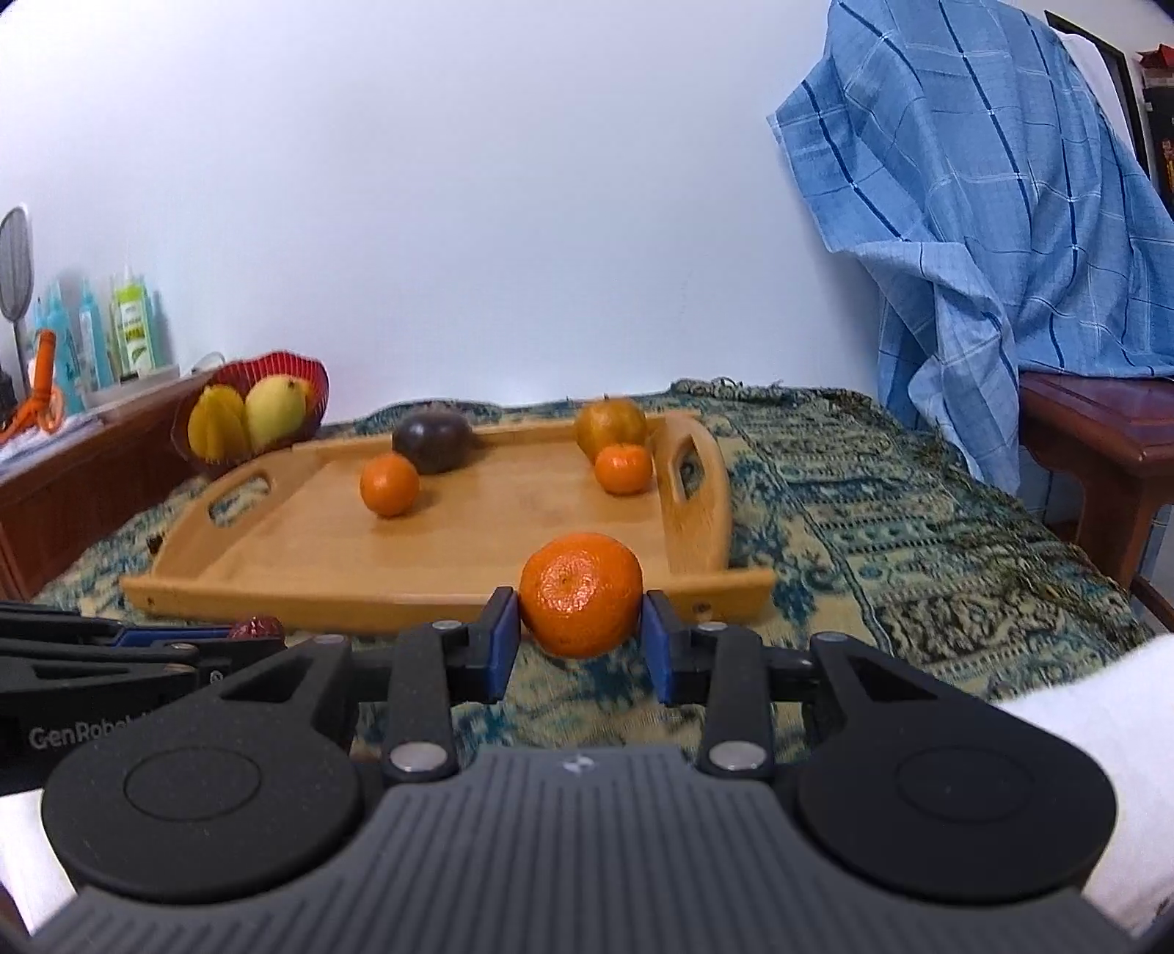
Q: The dark purple fruit at [434, 439]: how wide? I need it in centimetres. A rough figure will do. Digits only.
A: 6
Q: The dark purple fruit at [434, 439] and the orange at [580, 591]: which of them is farther from the lens?
A: dark purple fruit
Q: How much is the distance from the dark purple fruit at [434, 439] to the orange at [580, 591]? I need it in centimetres. A rough figure will do. Digits only.
A: 30
Q: Checking: how far is the patterned cloth at [870, 518] from my camera right now? I need it in centimetres. A rough figure will do. Digits only.
A: 31
Q: Taking depth into account, what's the distance between the patterned cloth at [870, 518] and the blue checked cloth at [952, 150]? I need it in centimetres. A rough figure will do. Digits only.
A: 54
